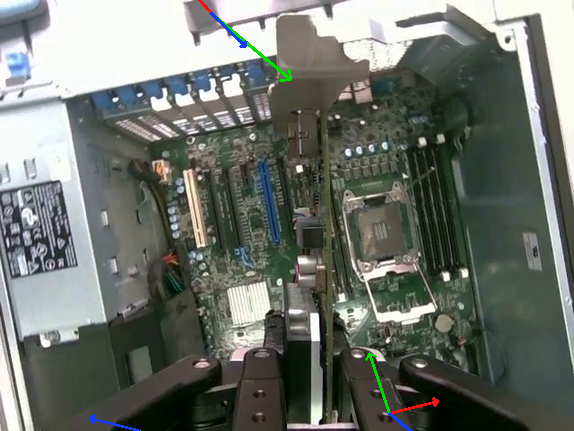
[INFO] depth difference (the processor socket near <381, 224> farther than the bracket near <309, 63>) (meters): 0.29
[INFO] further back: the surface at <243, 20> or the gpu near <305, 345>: surface at <243, 20>
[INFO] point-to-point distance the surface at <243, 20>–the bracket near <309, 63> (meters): 0.37
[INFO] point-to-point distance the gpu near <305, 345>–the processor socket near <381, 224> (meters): 0.30
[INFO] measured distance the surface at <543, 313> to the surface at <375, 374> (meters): 0.25
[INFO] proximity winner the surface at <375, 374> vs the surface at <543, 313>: surface at <375, 374>
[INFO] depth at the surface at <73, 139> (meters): 0.25
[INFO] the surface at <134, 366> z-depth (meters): 0.27
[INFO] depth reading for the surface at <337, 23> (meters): 0.24
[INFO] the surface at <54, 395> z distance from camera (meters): 0.26
